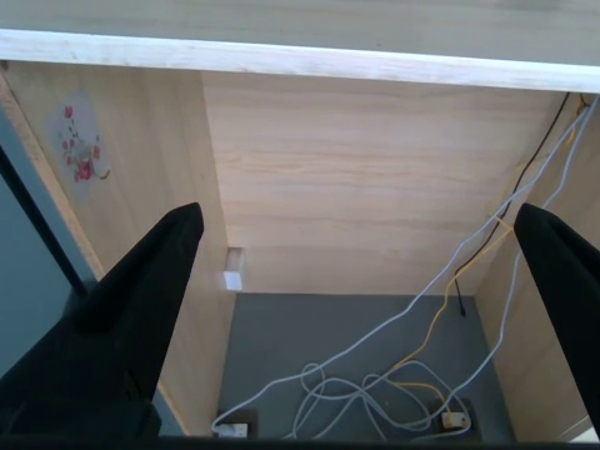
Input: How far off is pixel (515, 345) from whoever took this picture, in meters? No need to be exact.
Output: 1.02 meters
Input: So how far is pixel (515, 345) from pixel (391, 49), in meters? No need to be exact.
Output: 1.01 meters
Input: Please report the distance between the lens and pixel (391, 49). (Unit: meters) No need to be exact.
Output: 0.24 meters
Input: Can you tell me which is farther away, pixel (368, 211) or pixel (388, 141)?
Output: pixel (368, 211)
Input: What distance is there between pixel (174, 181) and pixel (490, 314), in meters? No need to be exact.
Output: 0.94 meters
